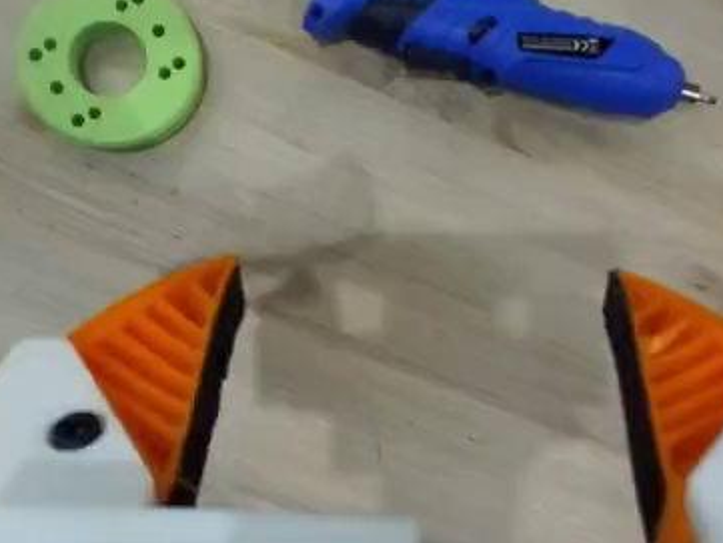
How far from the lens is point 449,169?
404 millimetres

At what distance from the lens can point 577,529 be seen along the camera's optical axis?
1.352ft

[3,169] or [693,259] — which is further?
[693,259]

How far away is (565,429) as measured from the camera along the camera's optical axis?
411 millimetres

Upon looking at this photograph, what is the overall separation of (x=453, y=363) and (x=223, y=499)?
0.14 meters

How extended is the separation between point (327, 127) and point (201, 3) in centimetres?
9.4

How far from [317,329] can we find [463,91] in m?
0.15

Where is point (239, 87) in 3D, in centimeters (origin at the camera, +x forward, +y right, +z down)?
(39.5, -6.5, -10.0)

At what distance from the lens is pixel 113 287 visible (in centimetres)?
39.1

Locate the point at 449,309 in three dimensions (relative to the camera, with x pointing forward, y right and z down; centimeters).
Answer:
(40.5, 4.9, 2.1)

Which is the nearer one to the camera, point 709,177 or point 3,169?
point 3,169

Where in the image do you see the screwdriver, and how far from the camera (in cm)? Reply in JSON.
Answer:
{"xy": [493, 41], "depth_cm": 36.3}

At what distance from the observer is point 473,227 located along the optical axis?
1.329ft

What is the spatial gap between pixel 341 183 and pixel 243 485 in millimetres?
170

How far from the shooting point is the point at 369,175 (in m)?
0.40

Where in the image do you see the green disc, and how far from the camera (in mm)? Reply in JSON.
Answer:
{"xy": [113, 59], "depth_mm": 385}

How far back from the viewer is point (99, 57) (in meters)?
0.38

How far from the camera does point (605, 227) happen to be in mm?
411
